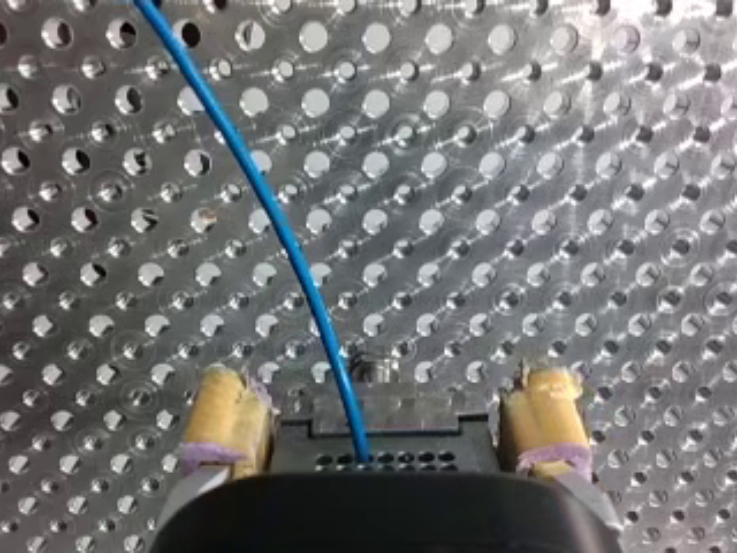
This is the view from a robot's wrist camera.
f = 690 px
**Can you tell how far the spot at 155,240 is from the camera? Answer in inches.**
9.5 in

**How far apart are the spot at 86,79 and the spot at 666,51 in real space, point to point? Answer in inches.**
7.3 in

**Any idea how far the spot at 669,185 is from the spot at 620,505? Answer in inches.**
5.3 in

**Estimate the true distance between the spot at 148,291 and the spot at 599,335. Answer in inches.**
6.6 in

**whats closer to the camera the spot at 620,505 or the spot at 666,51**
the spot at 666,51

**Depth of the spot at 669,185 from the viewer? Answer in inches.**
9.5 in

